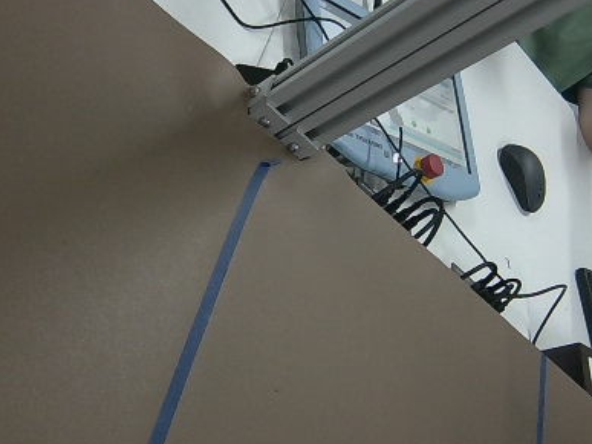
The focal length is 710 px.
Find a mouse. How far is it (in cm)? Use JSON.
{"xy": [522, 167], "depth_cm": 105.6}
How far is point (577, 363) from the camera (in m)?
0.899
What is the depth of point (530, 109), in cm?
121.6
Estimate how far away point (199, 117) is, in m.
0.525
